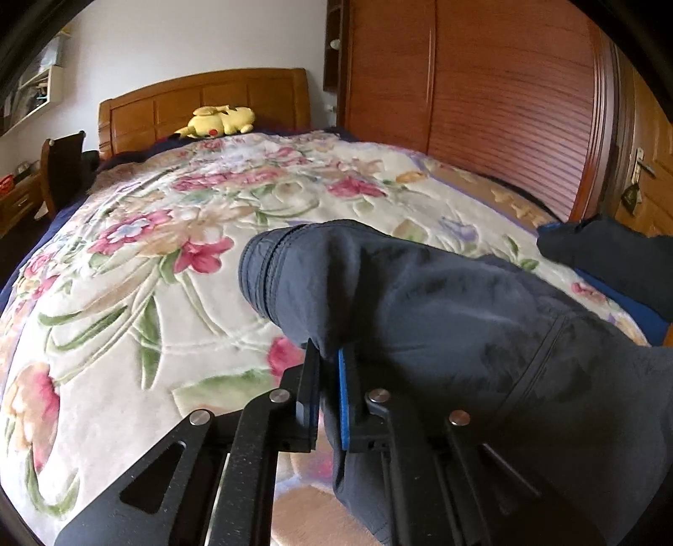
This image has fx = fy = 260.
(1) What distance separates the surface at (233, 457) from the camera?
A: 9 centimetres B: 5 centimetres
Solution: B
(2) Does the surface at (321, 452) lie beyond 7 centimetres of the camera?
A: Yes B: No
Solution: A
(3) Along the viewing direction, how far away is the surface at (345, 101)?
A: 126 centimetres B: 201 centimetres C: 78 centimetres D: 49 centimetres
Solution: A
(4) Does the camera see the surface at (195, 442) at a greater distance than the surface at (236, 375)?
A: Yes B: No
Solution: B
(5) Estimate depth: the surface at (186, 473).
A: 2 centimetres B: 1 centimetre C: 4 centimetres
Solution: C
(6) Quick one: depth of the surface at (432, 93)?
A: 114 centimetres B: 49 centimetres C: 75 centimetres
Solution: C
